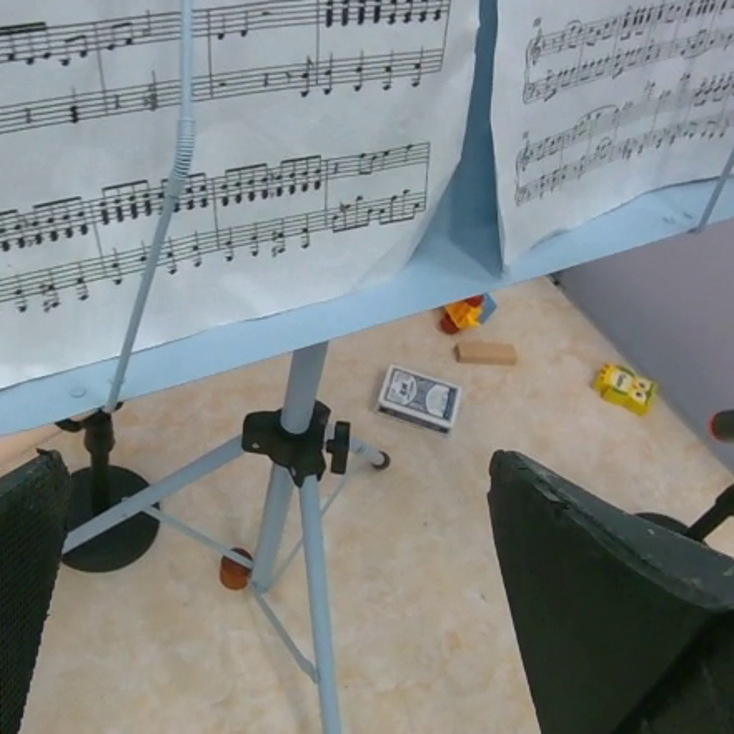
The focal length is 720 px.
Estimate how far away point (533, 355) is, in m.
0.94
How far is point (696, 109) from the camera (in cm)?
33.6
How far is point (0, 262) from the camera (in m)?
0.22
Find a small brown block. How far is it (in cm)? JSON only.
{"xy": [476, 352], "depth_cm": 91.5}
